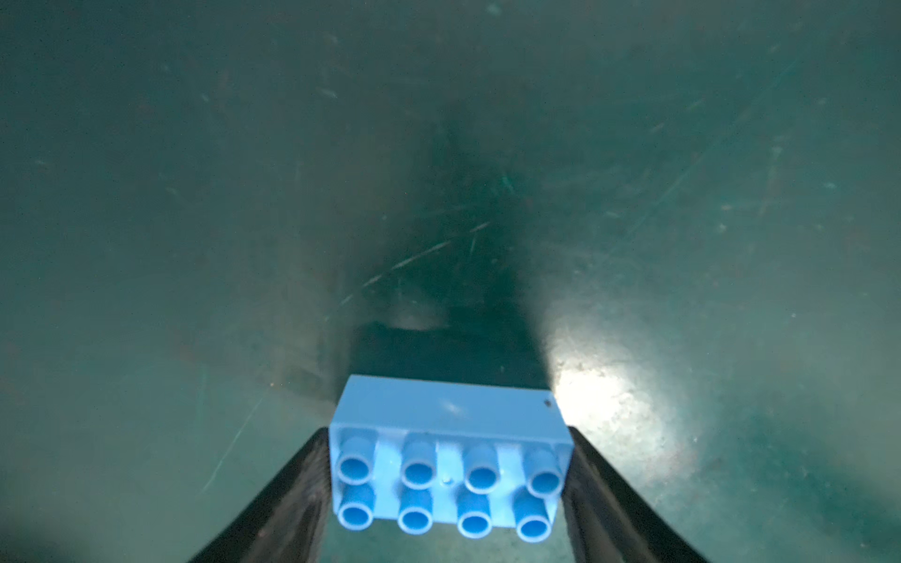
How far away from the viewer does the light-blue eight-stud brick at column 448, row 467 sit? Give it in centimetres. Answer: 7.9 cm.
